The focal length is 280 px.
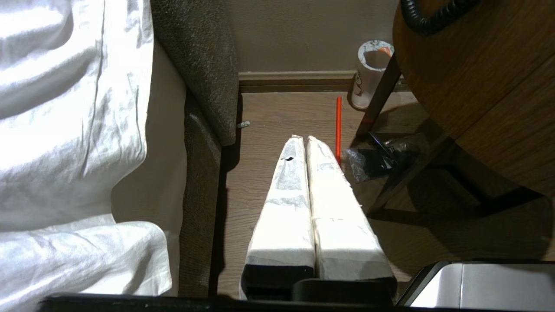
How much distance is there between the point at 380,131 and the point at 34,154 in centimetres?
78.7

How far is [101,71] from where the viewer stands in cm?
21.6

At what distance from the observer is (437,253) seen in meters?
0.667

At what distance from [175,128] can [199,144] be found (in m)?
0.099

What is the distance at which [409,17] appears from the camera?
10.47 inches

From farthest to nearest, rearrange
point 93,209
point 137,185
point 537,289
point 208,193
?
point 208,193 → point 537,289 → point 137,185 → point 93,209

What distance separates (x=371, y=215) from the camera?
0.705m

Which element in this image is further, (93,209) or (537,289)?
(537,289)

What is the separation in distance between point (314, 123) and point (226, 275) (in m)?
0.496

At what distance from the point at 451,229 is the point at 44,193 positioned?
782 mm

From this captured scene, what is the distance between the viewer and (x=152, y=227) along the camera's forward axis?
21.1 cm

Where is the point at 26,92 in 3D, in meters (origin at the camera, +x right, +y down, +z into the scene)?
(-0.153, -0.041, 0.167)

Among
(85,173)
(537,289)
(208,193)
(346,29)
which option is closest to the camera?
(85,173)

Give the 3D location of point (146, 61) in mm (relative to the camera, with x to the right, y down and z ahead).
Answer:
(-115, -84, 240)

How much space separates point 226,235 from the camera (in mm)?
729

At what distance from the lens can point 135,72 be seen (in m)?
0.233

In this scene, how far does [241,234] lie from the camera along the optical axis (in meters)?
0.728

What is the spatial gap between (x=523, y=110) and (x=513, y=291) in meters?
0.323

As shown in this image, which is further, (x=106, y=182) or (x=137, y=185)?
(x=137, y=185)

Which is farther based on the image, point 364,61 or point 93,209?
point 364,61

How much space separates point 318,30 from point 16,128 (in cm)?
66.5

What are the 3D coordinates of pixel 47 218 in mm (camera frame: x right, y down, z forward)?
(-147, 38, 175)

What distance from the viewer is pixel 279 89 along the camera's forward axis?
2.980 feet
